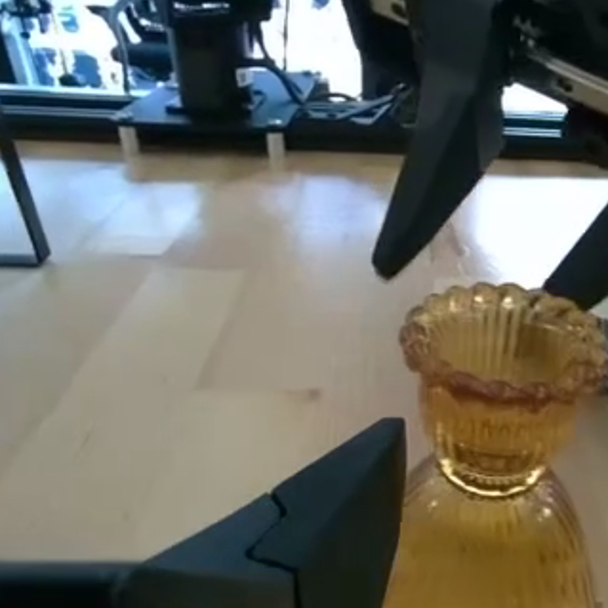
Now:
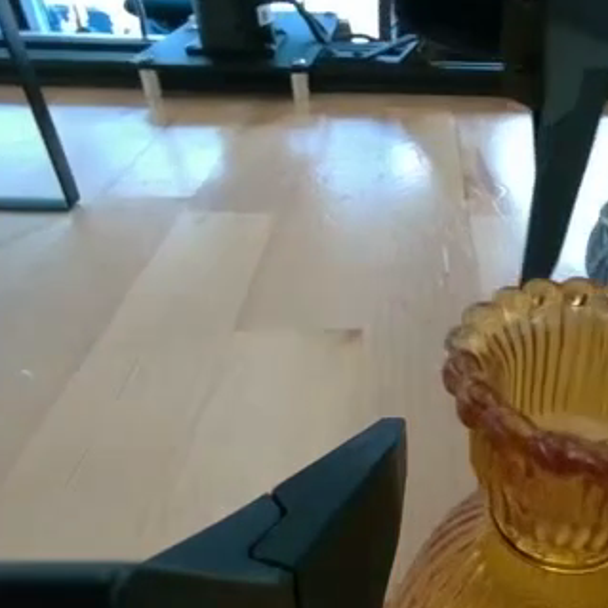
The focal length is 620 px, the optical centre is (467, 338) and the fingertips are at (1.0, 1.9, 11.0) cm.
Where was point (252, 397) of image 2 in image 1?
[210, 457]
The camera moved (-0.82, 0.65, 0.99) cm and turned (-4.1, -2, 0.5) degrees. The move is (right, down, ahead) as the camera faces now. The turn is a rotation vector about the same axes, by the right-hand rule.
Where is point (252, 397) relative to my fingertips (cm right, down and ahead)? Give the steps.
In image 1: (210, 457)
Lens distortion: small, but the shift is too small to rely on once the turn is undone
Depth ≈ 20.0 cm
Right of the camera = (x - centre x) · depth / focal length = (252 - 467) · 20.0 / 620 = -6.9 cm
Down from the camera = (y - centre y) · depth / focal length = (397 - 338) · 20.0 / 620 = 1.9 cm
Offset = (right, down, depth) - fingertips = (-6.9, 1.9, 20.0) - (1.0, 1.9, 11.0) = (-7.9, 0.0, 9.0) cm
Between the fingers? no
